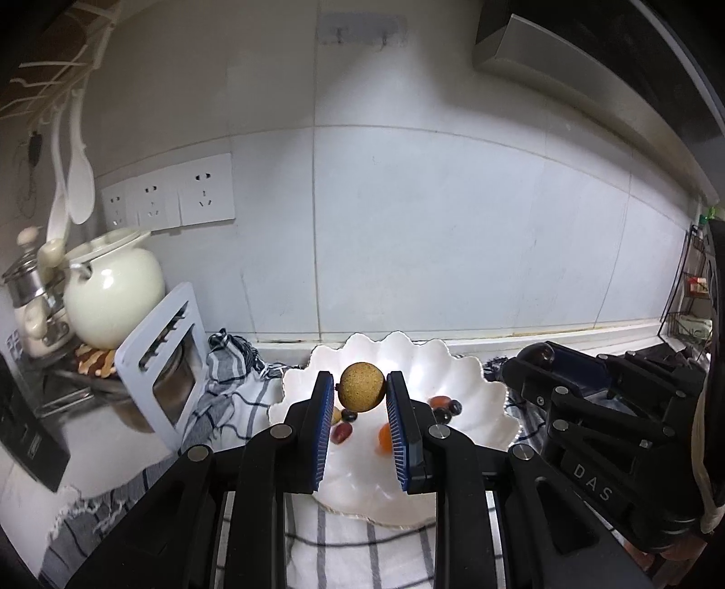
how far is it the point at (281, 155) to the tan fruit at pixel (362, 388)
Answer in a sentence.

It's about 11.9 in.

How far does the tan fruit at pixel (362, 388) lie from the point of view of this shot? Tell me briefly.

4.5 in.

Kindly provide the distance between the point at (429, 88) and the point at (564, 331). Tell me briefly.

~20.0 in

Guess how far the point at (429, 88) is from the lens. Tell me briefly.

Close to 10.2 in.

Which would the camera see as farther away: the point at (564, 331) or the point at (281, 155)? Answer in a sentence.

That would be the point at (564, 331).

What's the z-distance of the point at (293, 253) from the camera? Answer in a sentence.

The point at (293, 253) sits about 14.2 in away.

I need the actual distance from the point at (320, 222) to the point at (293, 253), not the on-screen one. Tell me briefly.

Approximately 2.2 in.

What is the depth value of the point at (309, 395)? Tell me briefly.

Somewhere near 13.1 in.

